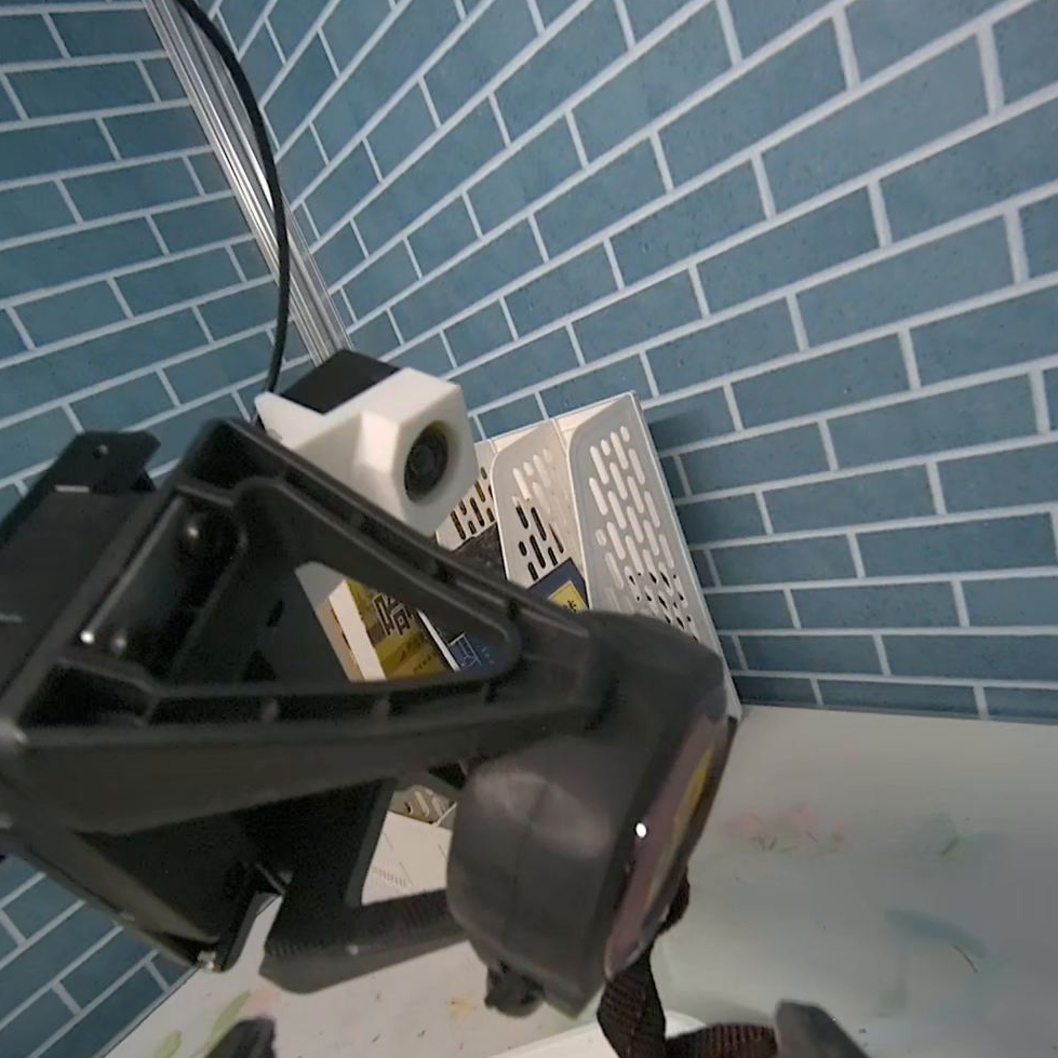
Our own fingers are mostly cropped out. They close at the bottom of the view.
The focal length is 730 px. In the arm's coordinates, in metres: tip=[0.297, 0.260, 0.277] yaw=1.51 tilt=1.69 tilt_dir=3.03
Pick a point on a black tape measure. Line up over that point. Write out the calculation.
Black tape measure: pixel (585, 817)
Where the gripper would land: below the image
Offset right in the image ≈ 0.017 m
Offset up in the image ≈ 0.021 m
Image right, in the arm's axes = (cos(yaw), sin(yaw)) = (cos(1.51), sin(1.51)) = (0.061, 0.998)
Image up, in the arm's axes = (-sin(yaw), cos(yaw)) = (-0.998, 0.061)
Move = offset right * image right + offset up * image up = 0.017 * (0.061, 0.998) + 0.021 * (-0.998, 0.061) = (-0.020, 0.018) m
Goal = tip + move = (0.297, 0.260) + (-0.020, 0.018) = (0.277, 0.278) m
Length of the move = sqrt((-0.020)^2 + 0.018^2) = 0.027 m
Lined up already (within 0.02 m)? 0.027 >= 0.02, so no
